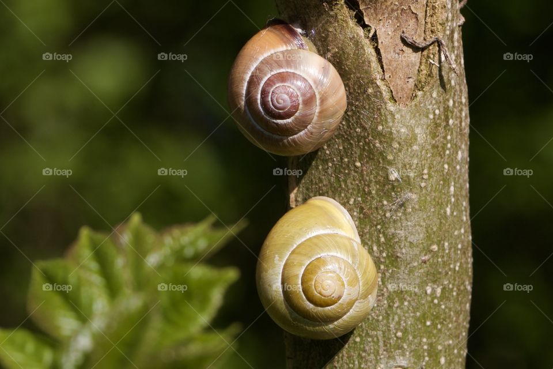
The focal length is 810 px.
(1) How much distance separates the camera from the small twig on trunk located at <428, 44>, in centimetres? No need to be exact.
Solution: Close to 12 centimetres.
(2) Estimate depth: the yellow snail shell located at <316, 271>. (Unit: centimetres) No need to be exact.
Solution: It's 12 centimetres away.
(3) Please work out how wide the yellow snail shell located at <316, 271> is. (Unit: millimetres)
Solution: It's about 21 millimetres across.
